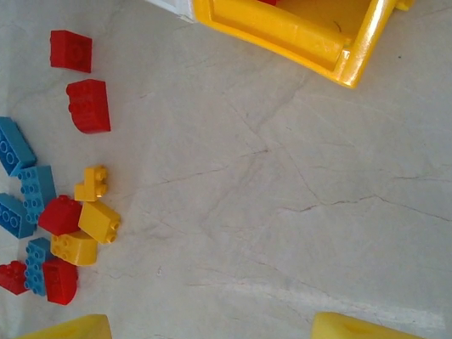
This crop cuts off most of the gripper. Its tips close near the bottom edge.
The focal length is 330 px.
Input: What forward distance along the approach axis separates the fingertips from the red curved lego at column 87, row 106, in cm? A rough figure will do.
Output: Approximately 25 centimeters.
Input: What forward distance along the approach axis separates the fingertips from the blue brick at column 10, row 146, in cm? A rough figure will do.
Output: Approximately 30 centimeters.
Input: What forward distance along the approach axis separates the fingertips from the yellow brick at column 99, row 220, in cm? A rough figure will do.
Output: Approximately 23 centimeters.
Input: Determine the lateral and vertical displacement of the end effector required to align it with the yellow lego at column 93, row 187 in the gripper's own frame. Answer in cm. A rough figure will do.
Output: Move the gripper 11 centimeters left and 5 centimeters down.
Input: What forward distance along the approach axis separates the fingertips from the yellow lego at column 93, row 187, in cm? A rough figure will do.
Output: Approximately 22 centimeters.
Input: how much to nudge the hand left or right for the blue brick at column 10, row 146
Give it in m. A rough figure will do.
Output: About 0.22 meters left, I think.
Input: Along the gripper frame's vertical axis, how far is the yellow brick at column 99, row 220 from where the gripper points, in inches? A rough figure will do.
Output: It's 4 inches down.
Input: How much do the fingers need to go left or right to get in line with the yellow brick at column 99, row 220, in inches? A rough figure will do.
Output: Close to 4 inches left.
